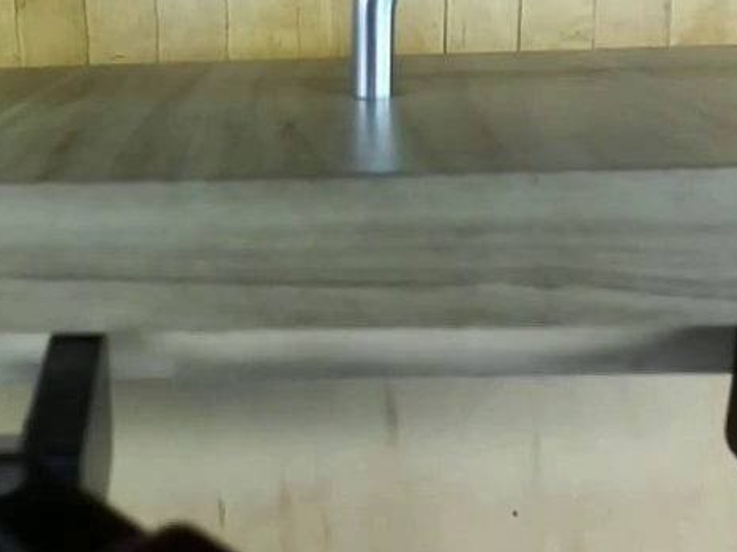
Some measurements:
(1) How far would I have to move to get from the point at 333,224 to the point at 147,309 in a straight line (cm)? Digits only.
Solution: 2.5
(2) For this image, is the point at 147,309 less than 20 centimeters away from the camera? Answer yes or no.
Solution: yes
(3) What distance is the point at 250,232 from the camera at (cm)? Digits only.
Solution: 14.1
(4) Depth of the point at 444,251 from the viewer (cm)? Digits only.
Solution: 14.3
(5) For the log: distance between the point at 431,205 and the point at 292,308 (cm)? Digits only.
Solution: 2.1
(6) Please report the distance between the lens and the point at 333,224. In cm, please. Digits only.
Solution: 14.1
